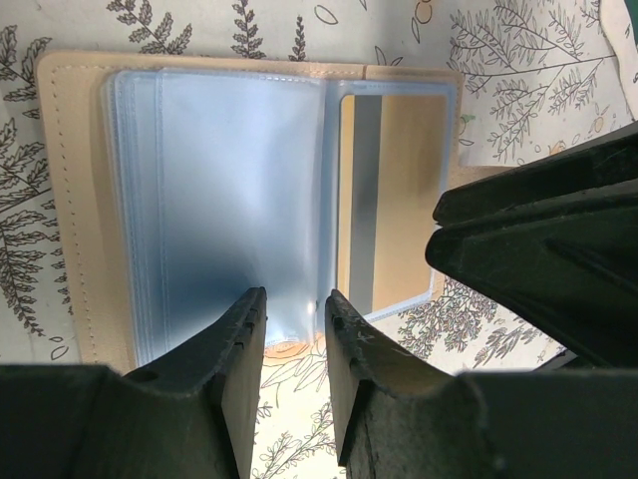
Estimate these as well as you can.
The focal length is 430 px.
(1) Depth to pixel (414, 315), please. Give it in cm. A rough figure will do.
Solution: approx. 21 centimetres
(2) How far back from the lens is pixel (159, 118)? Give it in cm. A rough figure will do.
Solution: approx. 12 centimetres
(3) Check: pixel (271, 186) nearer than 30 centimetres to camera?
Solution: yep
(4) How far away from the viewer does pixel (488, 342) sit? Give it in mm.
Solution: approx. 264 millimetres
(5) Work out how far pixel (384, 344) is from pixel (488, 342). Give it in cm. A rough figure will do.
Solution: approx. 19 centimetres
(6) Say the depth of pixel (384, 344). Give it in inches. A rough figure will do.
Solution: approx. 4 inches
